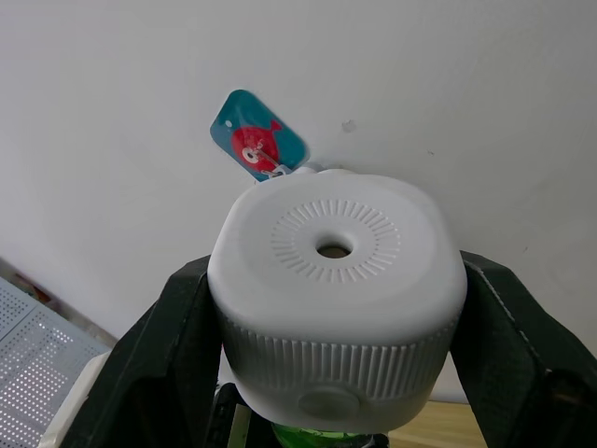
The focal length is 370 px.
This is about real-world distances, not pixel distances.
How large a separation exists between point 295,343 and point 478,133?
201 mm

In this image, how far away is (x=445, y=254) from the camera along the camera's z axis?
7.6 centimetres

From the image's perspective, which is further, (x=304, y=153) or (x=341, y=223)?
(x=304, y=153)

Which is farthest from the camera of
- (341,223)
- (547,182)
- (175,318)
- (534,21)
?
(547,182)

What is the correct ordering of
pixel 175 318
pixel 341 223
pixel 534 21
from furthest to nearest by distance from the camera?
pixel 534 21 → pixel 341 223 → pixel 175 318

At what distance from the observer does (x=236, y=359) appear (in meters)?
0.08

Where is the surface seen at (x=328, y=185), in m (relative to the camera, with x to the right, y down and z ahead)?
(0.008, -0.010, 0.097)

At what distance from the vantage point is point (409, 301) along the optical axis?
0.07m

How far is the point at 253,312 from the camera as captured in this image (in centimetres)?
6.7

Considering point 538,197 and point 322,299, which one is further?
point 538,197

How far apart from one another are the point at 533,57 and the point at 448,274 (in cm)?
16.8

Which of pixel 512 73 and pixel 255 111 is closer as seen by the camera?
pixel 512 73

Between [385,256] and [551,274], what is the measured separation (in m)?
0.24

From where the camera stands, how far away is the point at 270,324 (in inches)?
2.62

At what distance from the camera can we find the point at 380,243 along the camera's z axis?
81 mm

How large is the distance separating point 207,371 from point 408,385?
0.04 metres

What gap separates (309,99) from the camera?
0.26 metres

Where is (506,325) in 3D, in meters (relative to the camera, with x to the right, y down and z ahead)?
(0.037, 0.018, 0.064)

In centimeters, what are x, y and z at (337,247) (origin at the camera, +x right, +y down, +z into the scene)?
(1.0, 0.6, 8.8)

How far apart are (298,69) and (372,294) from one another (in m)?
0.21

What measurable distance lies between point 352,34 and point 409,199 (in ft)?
0.54

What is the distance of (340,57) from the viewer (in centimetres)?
22.9

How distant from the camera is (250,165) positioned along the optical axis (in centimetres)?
31.9
